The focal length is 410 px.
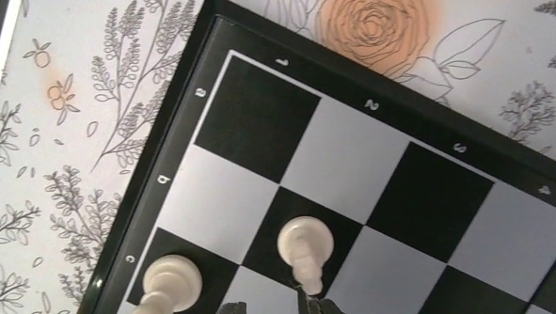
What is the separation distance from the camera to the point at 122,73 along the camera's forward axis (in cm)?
14.9

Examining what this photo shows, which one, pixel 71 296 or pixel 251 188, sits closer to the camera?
pixel 251 188

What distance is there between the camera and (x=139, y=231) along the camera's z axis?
139mm

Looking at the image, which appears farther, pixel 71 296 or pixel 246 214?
pixel 71 296

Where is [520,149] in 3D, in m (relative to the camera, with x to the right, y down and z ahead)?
(0.079, -0.002, 0.132)

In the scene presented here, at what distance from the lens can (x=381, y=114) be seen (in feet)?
0.428

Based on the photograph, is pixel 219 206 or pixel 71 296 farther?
pixel 71 296

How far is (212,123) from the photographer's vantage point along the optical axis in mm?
133

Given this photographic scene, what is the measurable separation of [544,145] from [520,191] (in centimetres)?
2.6

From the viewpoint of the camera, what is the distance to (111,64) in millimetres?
148

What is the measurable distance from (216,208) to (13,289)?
0.100 m

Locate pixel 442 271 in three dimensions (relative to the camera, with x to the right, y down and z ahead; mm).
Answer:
(56, 39, 136)

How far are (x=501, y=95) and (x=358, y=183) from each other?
6.1 centimetres

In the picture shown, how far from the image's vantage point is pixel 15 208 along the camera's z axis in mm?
157

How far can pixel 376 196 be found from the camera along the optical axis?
13.4 cm

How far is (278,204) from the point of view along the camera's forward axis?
0.135 m

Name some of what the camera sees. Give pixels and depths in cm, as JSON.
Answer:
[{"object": "white pawn", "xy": [306, 243], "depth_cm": 12.6}]

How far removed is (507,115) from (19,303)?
20.5 centimetres
